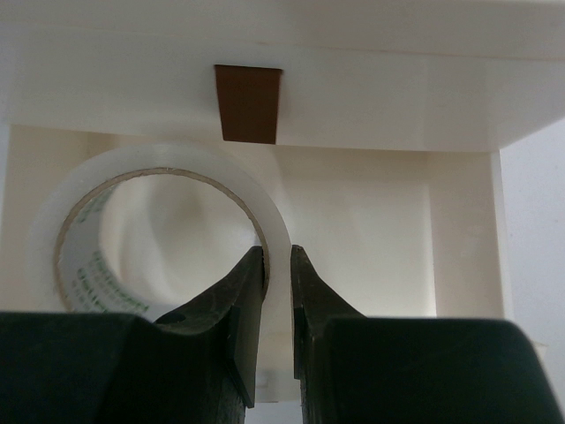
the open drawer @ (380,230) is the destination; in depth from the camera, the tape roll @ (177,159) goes farther
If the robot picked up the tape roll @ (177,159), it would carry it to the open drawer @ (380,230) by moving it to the right in the frame.
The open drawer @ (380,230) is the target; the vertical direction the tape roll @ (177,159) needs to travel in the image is down.
